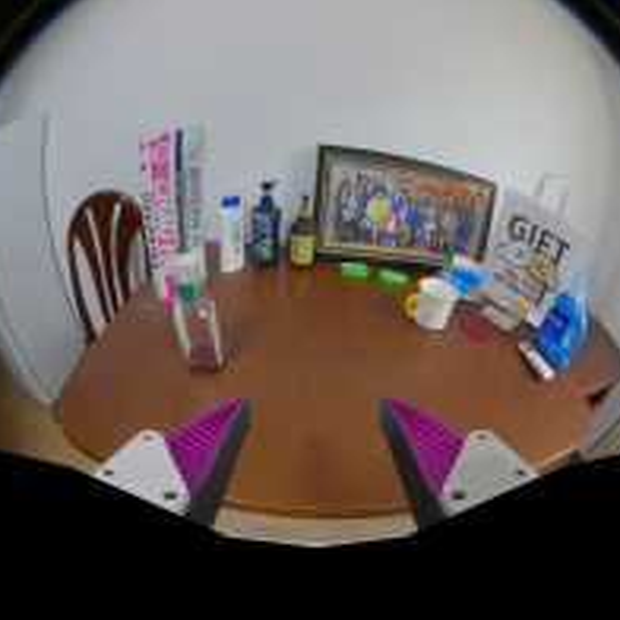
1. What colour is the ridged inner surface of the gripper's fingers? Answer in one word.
Purple
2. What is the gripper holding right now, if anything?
Nothing, it's empty
3. At what distance from the camera does the round wooden table at (x=311, y=371) appear in mm?
Its depth is about 440 mm.
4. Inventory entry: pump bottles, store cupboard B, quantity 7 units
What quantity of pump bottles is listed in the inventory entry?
The entry lists 7 units of pump bottles.
5. Which is further into the scene, the surface at (x=150, y=321) or the wooden chair at (x=105, y=254)?
It's the wooden chair at (x=105, y=254).
6. Range to the surface at (x=450, y=162) in mm?
It's 634 mm away.
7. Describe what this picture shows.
An open two-fingered gripper faces a brown wooden table holding several bottles, a mug, a framed group photo, a bag with a cartoon design and other small items, with a wooden chair at the left.
8. Tell me the distance between the camera and the white mug at (x=434, y=302). (in mm)
The camera is 507 mm from the white mug at (x=434, y=302).
